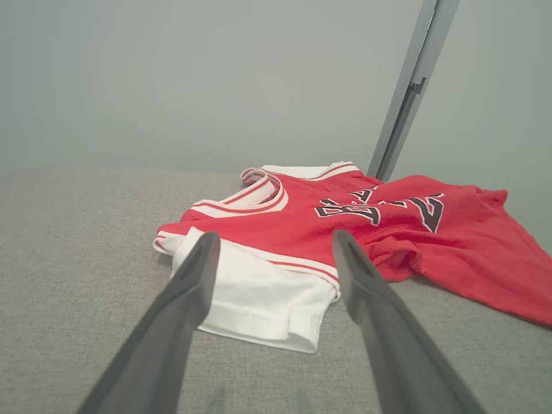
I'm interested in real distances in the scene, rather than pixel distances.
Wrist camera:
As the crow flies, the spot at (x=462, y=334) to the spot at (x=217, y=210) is 22.8 centimeters.
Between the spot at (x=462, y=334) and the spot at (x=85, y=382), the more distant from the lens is the spot at (x=462, y=334).
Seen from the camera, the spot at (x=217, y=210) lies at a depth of 27.2 centimeters.
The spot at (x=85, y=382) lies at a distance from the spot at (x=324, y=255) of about 18.6 centimeters.
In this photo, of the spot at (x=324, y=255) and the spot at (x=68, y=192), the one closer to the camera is the spot at (x=324, y=255).
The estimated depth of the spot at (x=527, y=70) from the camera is 61.1 centimeters.
